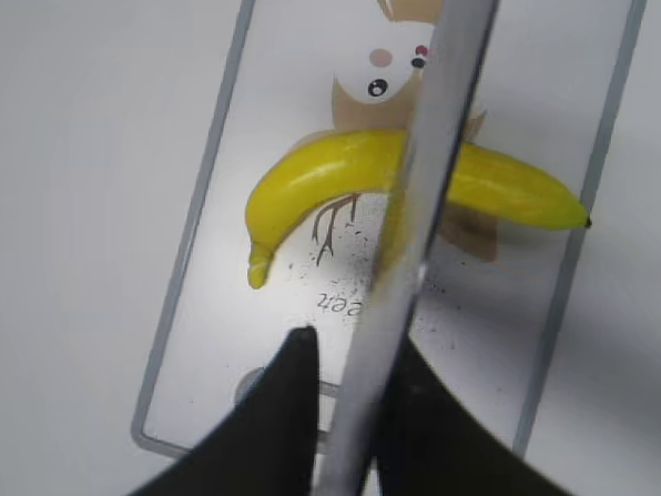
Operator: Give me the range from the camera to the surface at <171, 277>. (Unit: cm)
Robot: roughly 32.9 centimeters
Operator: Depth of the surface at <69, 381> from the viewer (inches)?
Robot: roughly 13.6 inches
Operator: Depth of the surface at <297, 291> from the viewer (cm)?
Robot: roughly 32.2 centimeters
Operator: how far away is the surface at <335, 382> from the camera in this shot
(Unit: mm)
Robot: roughly 324 millimeters
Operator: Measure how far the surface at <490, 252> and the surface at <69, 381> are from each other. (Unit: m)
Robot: roughly 0.267 meters
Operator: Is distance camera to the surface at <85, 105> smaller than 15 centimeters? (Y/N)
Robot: N
